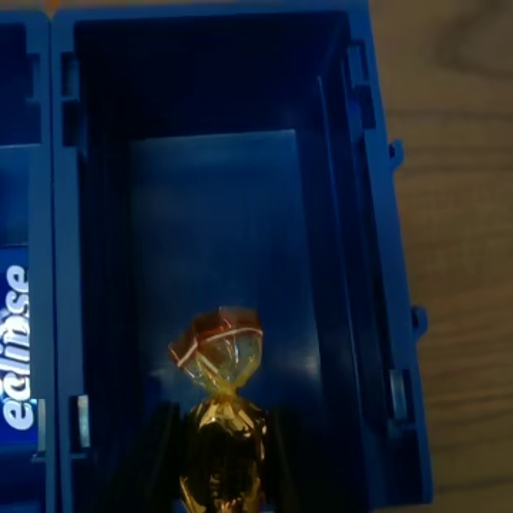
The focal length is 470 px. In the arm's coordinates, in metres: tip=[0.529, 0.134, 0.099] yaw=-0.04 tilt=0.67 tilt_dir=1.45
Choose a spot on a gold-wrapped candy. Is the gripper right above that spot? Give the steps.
Gold-wrapped candy: at (218, 372)
Going straight down, the gripper lands at: (235, 404)
Gap right in the image ≈ -0.003 m
Gap up in the image ≈ 0.007 m
Image right, in the arm's axes = (cos(yaw), sin(yaw)) = (cos(-0.04), sin(-0.04)) = (0.999, -0.040)
Image up, in the arm's axes = (-sin(yaw), cos(yaw)) = (0.040, 0.999)
Move = gap right × image right + gap up × image up = -0.003 × (0.999, -0.040) + 0.007 × (0.040, 0.999) = (-0.003, 0.007) m
Target = tip + move = (0.529, 0.134) + (-0.003, 0.007) = (0.526, 0.141) m
Length of the move = √((-0.003)² + 0.007²) = 0.008 m
Lined up (within 0.02 m)? 0.008 < 0.02, so yes
